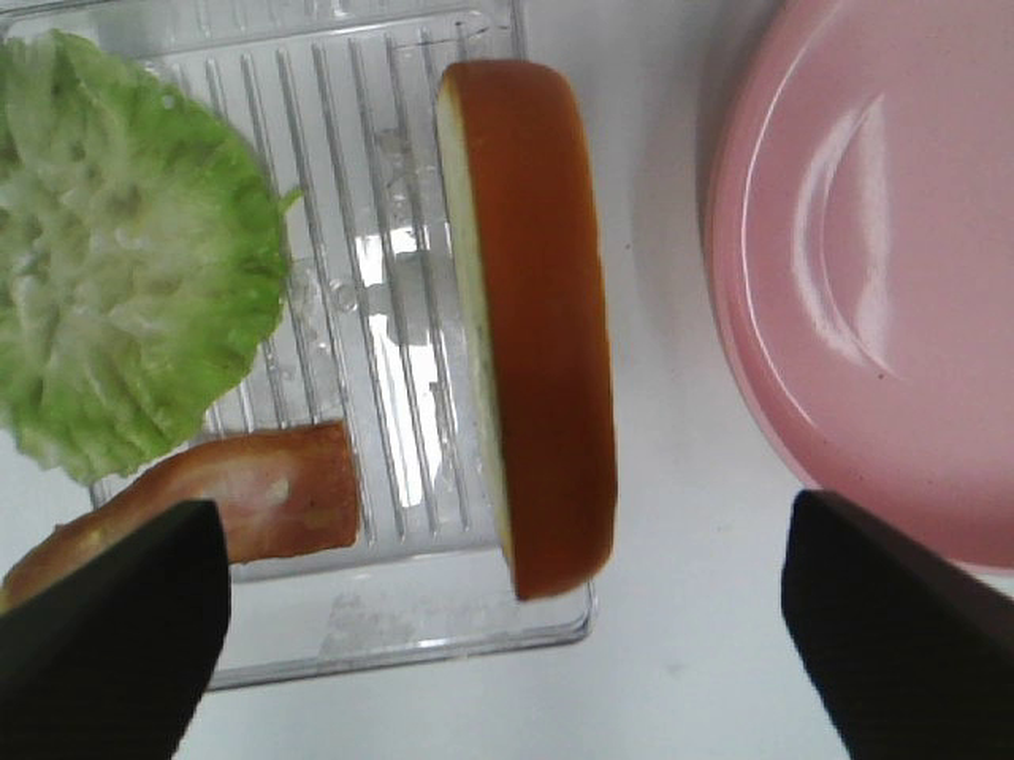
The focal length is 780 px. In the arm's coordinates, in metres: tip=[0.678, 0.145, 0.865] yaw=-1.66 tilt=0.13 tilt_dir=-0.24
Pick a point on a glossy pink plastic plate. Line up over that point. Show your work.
Glossy pink plastic plate: at (861, 222)
Spot straight below the gripper: (502, 532)
Gap right in the picture ~ 0.115 m
Gap up in the picture ~ 0.041 m
Picture right, in the arm's axes = (cos(yaw), sin(yaw)) = (cos(-1.66), sin(-1.66)) = (-0.089, -0.996)
Picture up, in the arm's axes = (-sin(yaw), cos(yaw)) = (0.996, -0.089)
Move = gap right * picture right + gap up * picture up = 0.115 * (-0.089, -0.996) + 0.041 * (0.996, -0.089) = (0.031, -0.118) m
Goal = tip + move = (0.678, 0.145) + (0.031, -0.118) = (0.709, 0.027) m
Distance to move = sqrt(0.031**2 + (-0.118)**2) = 0.122 m
Lined up to begin with (within 0.02 m)? 0.122 >= 0.02, so no
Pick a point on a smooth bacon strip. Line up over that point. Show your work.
Smooth bacon strip: at (282, 490)
Spot straight below the gripper: (502, 532)
Gap right in the picture ~ -0.068 m
Gap up in the picture ~ -0.050 m (measured in the arm's xy plane; from this camera angle, the point appears above the landing spot)
Picture right, in the arm's axes = (cos(yaw), sin(yaw)) = (cos(-1.66), sin(-1.66)) = (-0.089, -0.996)
Picture up, in the arm's axes = (-sin(yaw), cos(yaw)) = (0.996, -0.089)
Move = gap right * picture right + gap up * picture up = -0.068 * (-0.089, -0.996) + (-0.050) * (0.996, -0.089) = (-0.044, 0.072) m
Goal = tip + move = (0.678, 0.145) + (-0.044, 0.072) = (0.634, 0.217) m
Distance to move = sqrt((-0.044)**2 + 0.072**2) = 0.084 m
Lined up to begin with (within 0.02 m)? 0.084 >= 0.02, so no
